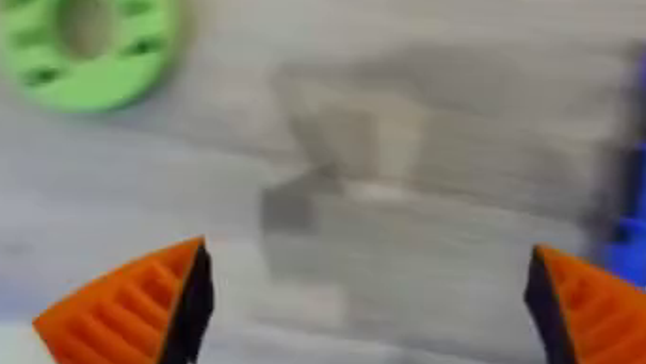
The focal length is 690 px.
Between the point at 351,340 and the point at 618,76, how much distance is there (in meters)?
0.208

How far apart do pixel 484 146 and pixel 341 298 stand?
11.7 centimetres

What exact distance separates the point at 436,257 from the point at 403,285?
2.4 cm

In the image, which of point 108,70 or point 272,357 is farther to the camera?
point 272,357

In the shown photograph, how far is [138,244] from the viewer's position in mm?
387

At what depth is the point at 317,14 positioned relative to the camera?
37.2cm

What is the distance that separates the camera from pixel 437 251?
15.14 inches

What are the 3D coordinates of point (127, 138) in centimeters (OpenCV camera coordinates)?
(-10.6, -2.3, 38.1)

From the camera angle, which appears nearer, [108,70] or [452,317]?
[108,70]

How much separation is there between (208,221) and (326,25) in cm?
12.5

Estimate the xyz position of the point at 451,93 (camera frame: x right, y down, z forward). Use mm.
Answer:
(70, -48, 375)

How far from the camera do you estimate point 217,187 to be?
0.383m

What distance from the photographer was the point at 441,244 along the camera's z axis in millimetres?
384

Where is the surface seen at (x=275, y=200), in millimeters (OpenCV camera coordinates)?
(-26, 11, 383)

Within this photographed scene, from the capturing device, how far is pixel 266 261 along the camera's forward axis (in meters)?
0.387

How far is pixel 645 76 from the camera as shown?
1.218 feet

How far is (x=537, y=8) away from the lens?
0.369 m

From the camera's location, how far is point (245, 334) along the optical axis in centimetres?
39.1

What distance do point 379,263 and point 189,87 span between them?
142 mm

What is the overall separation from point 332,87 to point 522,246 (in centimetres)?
13.9

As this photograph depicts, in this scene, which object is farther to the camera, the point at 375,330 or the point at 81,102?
the point at 375,330
